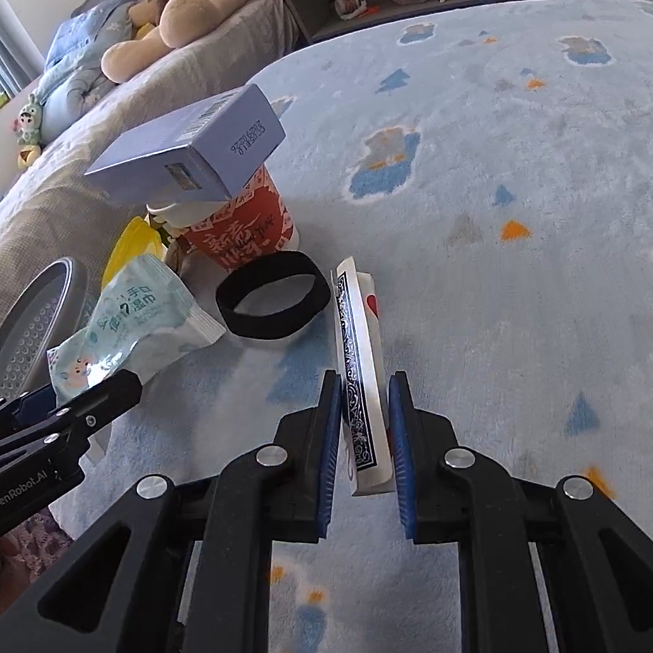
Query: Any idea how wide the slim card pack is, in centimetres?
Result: 1.3 centimetres
